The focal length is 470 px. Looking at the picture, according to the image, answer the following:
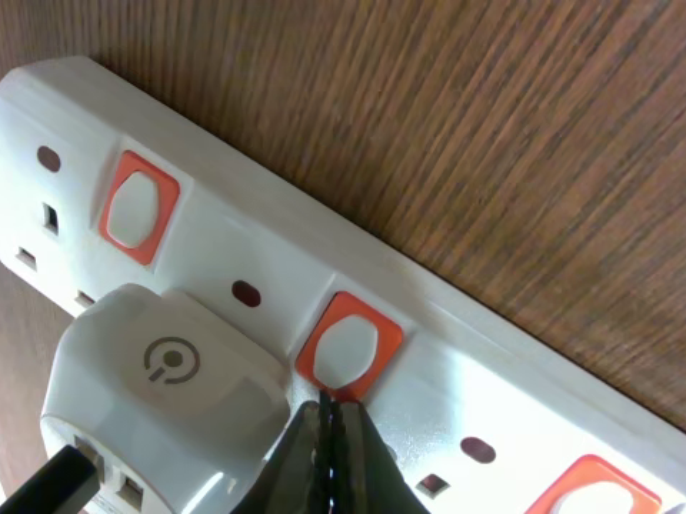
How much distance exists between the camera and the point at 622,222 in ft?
0.27

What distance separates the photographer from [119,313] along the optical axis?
0.08m

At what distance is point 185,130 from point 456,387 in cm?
8.0

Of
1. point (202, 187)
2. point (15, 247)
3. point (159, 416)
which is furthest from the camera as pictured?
point (15, 247)

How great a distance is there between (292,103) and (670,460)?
10.1 centimetres

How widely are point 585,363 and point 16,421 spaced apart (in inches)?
14.12

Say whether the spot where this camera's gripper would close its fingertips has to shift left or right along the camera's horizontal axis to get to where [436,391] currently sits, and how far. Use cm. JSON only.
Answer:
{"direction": "right", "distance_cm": 2.1}

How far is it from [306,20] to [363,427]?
7.5 centimetres

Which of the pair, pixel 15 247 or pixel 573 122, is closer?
pixel 573 122

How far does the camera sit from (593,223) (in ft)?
0.28

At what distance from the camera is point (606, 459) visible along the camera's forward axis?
0.276 feet

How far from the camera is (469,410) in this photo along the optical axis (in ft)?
0.29

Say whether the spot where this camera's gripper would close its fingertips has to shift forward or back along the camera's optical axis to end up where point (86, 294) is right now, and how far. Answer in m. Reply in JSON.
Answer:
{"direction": "forward", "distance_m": 0.026}

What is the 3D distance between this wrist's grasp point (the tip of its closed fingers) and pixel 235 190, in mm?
52

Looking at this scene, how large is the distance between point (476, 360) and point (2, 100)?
114 millimetres

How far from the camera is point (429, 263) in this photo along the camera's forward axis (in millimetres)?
103

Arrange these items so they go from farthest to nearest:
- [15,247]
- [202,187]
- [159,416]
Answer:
[15,247]
[202,187]
[159,416]

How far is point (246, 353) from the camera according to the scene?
0.293ft

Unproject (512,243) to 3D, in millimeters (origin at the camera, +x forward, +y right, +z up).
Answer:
(93, 33, 3)

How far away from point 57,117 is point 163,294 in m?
0.04

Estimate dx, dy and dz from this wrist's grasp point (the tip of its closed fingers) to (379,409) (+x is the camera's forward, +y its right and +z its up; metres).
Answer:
(0.000, 0.011, 0.004)

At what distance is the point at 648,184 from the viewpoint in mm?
78

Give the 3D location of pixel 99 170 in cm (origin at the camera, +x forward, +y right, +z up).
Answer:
(9.7, -5.2, 1.9)

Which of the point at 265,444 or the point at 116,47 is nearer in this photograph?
the point at 265,444

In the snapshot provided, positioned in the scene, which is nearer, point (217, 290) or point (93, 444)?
point (93, 444)

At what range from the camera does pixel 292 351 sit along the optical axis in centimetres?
9.7

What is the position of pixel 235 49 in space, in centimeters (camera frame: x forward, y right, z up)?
(9.7, -2.3, 4.4)
